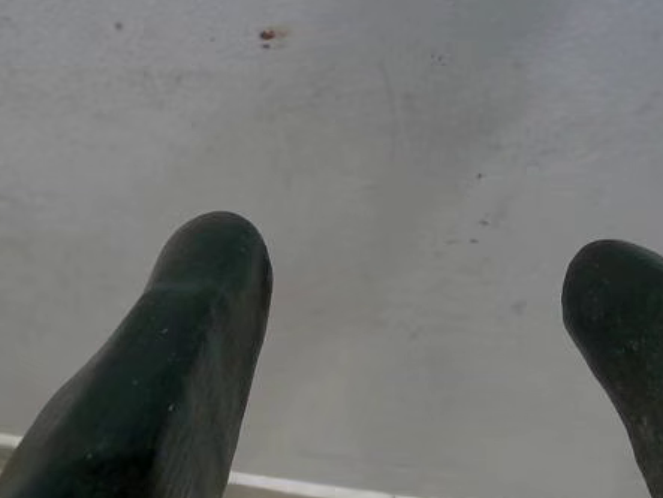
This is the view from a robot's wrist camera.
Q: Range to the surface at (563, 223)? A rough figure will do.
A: 413 mm
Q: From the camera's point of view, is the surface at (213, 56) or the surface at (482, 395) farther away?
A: the surface at (482, 395)
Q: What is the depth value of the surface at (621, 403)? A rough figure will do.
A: 86 mm
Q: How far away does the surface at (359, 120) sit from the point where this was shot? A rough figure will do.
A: 393 mm
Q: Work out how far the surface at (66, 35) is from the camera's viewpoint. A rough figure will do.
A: 401 mm
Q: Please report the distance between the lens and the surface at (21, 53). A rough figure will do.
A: 419 mm
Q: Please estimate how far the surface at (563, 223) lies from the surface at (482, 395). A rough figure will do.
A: 216 mm
